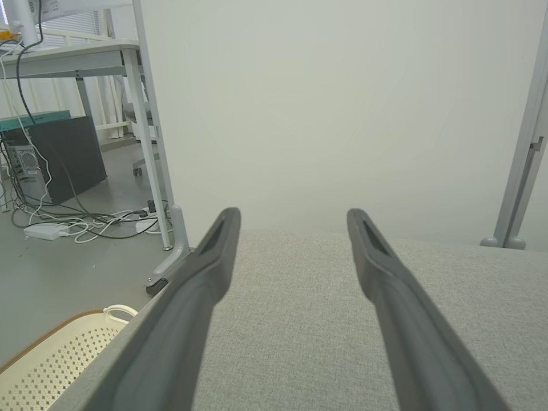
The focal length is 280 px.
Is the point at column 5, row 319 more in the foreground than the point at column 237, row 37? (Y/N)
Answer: N
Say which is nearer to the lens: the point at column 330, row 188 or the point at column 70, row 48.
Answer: the point at column 330, row 188
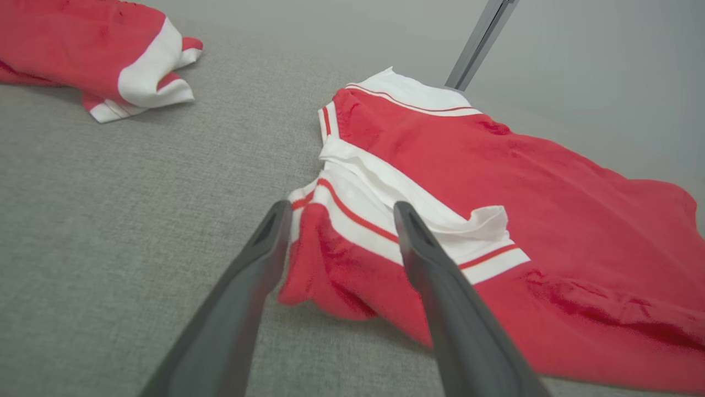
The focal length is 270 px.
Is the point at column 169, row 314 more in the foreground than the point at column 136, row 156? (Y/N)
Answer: Y
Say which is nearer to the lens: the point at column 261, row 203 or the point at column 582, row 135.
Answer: the point at column 261, row 203
